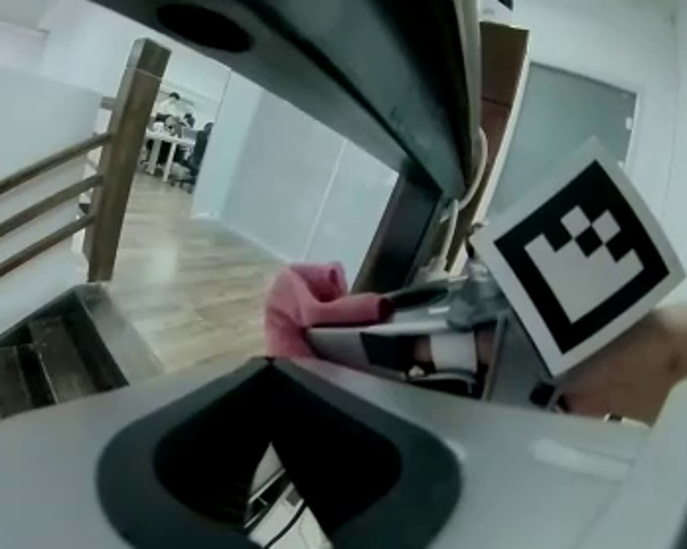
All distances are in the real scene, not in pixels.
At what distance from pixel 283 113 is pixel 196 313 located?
216.2 centimetres

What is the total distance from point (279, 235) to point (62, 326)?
203.5 cm

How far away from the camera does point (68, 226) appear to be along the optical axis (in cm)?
96.2

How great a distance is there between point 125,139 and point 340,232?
6.067 ft

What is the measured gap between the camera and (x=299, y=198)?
8.773 ft

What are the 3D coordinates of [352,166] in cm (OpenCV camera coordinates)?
(9.7, -89.7, 243.9)

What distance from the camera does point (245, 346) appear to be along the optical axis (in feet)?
4.53

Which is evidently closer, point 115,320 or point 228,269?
point 115,320

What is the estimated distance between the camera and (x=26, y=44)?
89.42 inches

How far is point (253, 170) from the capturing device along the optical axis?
281.7 cm

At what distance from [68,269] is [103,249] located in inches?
8.07

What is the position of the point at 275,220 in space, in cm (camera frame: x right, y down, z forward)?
(-64.8, -51.8, 280.1)

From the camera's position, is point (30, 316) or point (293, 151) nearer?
point (30, 316)

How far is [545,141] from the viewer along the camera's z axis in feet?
6.22

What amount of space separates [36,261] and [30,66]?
5.47 meters

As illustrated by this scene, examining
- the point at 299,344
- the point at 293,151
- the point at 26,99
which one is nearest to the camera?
the point at 299,344

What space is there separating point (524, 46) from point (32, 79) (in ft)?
4.90

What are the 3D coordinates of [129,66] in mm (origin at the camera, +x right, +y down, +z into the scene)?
(-871, -868, 850)

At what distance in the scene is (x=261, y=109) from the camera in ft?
8.81

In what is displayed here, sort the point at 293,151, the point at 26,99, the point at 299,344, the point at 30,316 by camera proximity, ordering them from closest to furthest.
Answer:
the point at 299,344, the point at 26,99, the point at 30,316, the point at 293,151

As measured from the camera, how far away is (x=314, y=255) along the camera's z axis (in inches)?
105.80

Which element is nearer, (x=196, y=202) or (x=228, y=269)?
(x=228, y=269)

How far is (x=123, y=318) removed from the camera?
1079 mm
